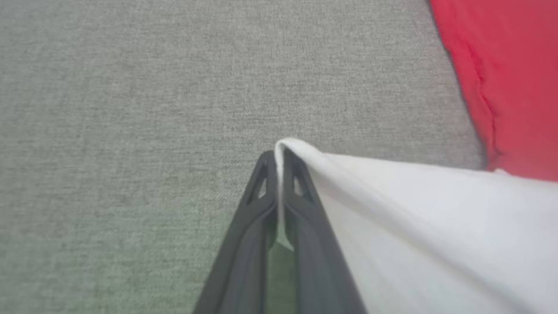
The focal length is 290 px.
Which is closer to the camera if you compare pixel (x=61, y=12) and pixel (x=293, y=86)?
pixel (x=293, y=86)

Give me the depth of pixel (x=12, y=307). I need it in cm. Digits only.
10.1

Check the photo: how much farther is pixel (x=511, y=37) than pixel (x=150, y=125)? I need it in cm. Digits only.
2.1

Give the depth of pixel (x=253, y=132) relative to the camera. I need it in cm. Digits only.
12.5

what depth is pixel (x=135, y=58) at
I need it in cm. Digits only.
14.5

